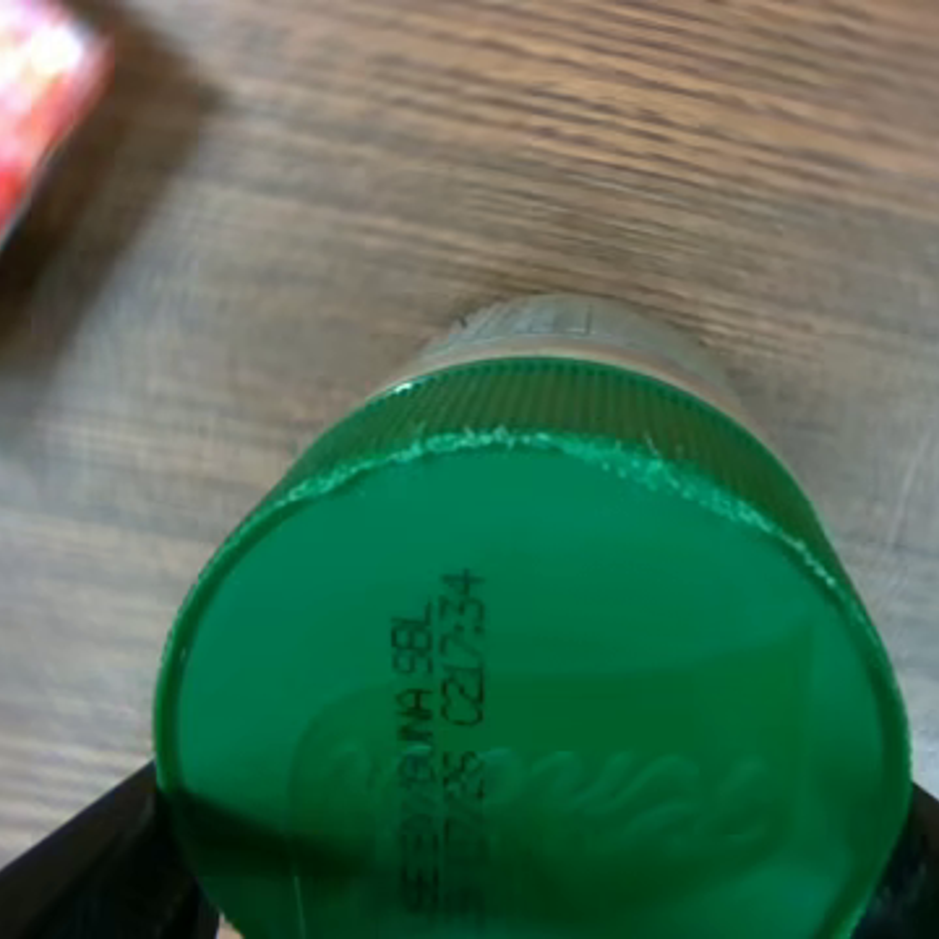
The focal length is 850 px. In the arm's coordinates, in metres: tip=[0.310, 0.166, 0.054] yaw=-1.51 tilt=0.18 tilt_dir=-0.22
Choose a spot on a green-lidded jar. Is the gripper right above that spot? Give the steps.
Green-lidded jar: at (528, 705)
Where the gripper would land: (521, 778)
Error right in the picture ≈ 0.000 m
Error up in the picture ≈ 0.022 m
Picture right, in the arm's axes = (cos(yaw), sin(yaw)) = (cos(-1.51), sin(-1.51)) = (0.061, -0.998)
Picture up, in the arm's axes = (-sin(yaw), cos(yaw)) = (0.998, 0.061)
Move = error right · picture right + error up · picture up = 0.000 · (0.061, -0.998) + 0.022 · (0.998, 0.061) = (0.022, 0.001) m
Target = tip + move = (0.310, 0.166) + (0.022, 0.001) = (0.332, 0.167) m
Length of the move = √(0.022² + 0.001²) = 0.022 m
Lined up (within 0.02 m)? 0.022 ≥ 0.02, so no
